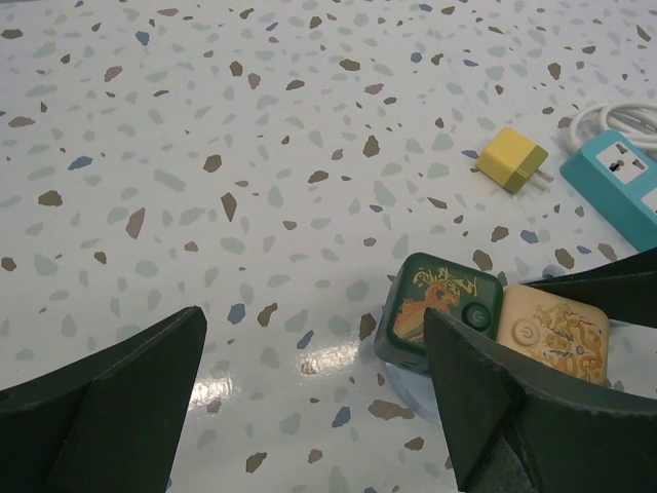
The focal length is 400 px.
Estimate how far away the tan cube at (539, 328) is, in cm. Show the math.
Real size ~ 5.6 cm
Edges: (500, 316), (607, 349)
Size in the image = sqrt((607 - 500)**2 + (349 - 316)**2) = 112 px
Depth = focal length * real size / size in the image = 400 * 5.6 / 112 = 20.0 cm
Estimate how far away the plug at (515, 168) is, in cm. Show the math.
Real size ~ 4.6 cm
Edges: (503, 187), (533, 142)
Size in the image = sqrt((533 - 503)**2 + (187 - 142)**2) = 54 px
Depth = focal length * real size / size in the image = 400 * 4.6 / 54 = 34.1 cm
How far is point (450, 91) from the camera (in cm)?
39.6
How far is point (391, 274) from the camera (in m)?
0.31
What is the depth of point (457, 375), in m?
0.11
